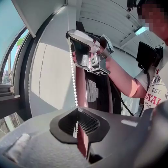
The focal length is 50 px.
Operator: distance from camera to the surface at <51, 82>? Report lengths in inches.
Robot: 7.9 in.
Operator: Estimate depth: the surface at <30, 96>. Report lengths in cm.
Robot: 16.4 cm.
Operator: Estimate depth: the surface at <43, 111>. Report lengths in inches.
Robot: 6.8 in.
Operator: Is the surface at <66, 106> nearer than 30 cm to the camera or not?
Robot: Yes.
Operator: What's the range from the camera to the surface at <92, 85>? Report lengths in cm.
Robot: 31.3 cm.
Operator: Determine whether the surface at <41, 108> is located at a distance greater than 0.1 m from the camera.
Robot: Yes.
